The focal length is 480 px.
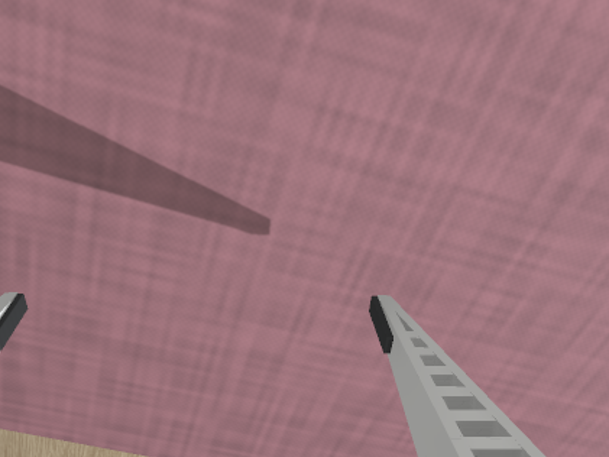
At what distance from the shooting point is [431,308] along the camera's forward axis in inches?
6.25

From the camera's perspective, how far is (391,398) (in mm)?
176

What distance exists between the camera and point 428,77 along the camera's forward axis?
12.6 centimetres

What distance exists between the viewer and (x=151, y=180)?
131 mm

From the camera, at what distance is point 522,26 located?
0.12 meters

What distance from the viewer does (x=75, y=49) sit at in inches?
4.49

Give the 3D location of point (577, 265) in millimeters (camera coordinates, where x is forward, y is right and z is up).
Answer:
(155, 81, -12)

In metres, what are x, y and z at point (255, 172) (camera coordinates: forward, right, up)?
(0.133, -0.014, 0.015)

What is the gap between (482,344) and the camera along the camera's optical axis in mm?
167

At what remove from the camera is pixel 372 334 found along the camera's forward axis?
162 mm

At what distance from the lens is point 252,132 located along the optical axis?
5.02 inches

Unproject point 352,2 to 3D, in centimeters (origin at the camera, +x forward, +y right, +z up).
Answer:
(11.6, 1.0, 5.1)
